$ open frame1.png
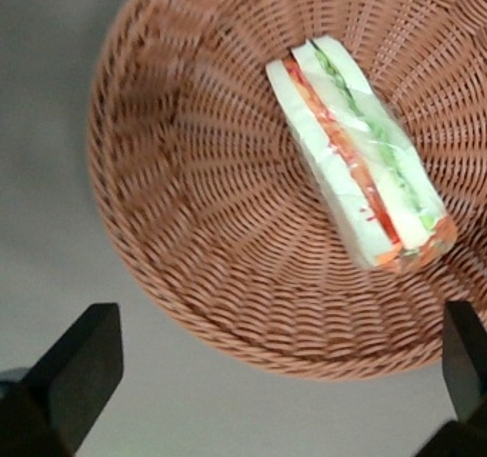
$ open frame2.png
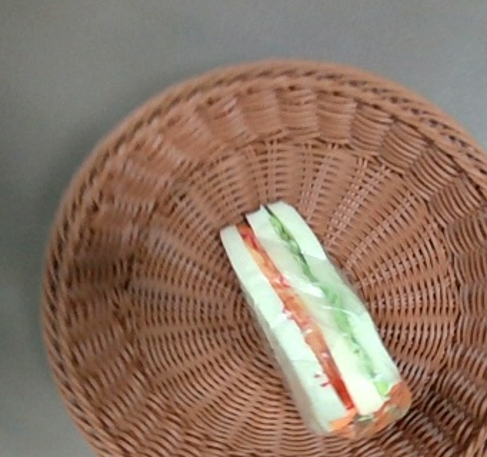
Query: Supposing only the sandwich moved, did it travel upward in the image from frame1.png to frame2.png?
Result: no
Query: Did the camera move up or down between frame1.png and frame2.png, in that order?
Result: up
